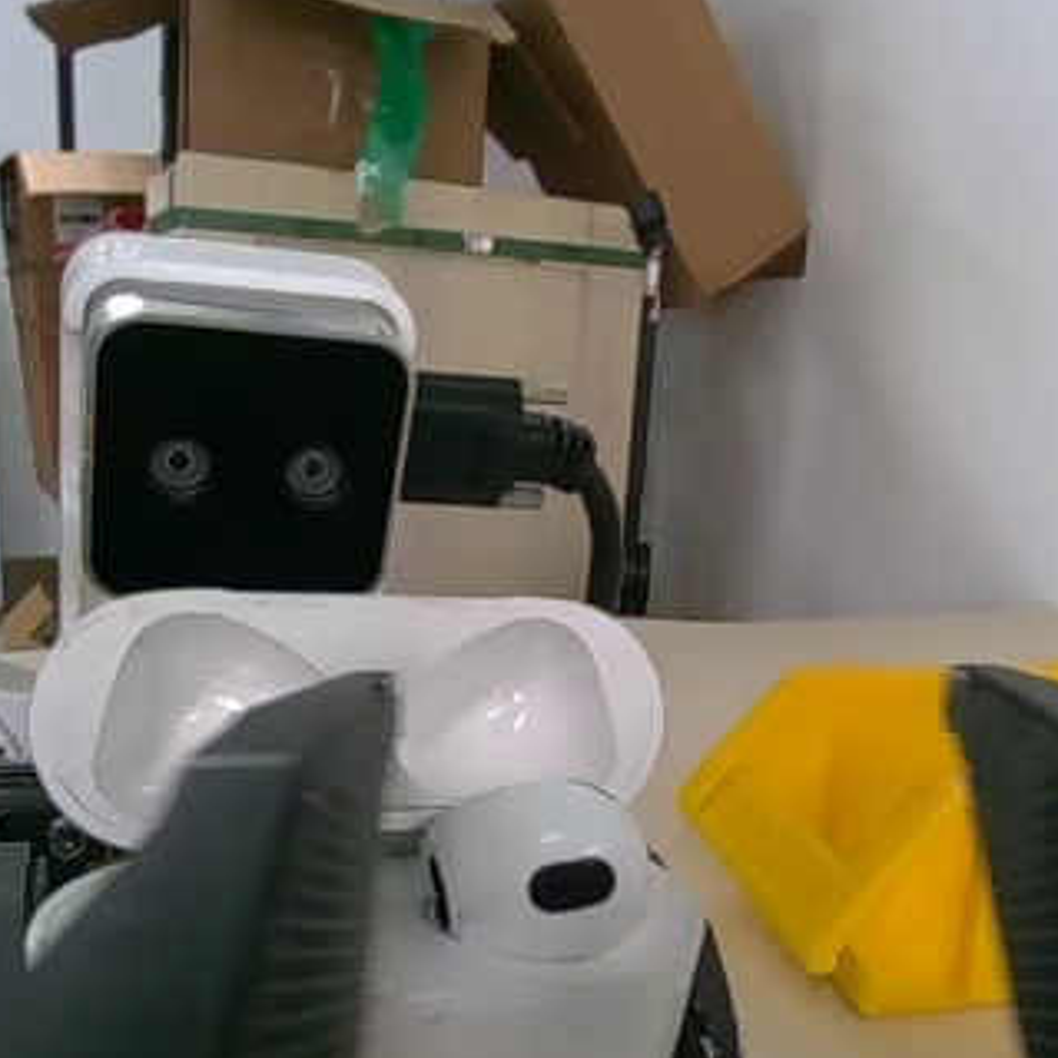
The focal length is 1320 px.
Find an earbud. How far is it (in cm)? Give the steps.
Location: (535, 867)
Endpoints: (429, 872), (648, 872)
Size in the image = 648 - 429 = 219 px
Actual size ≈ 1.8 cm
Depth = focal length · actual size / size in the image = 1320 · 1.8 / 219 = 10.8 cm
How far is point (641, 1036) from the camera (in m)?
0.107
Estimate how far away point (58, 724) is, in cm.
11.8
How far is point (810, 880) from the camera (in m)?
0.389
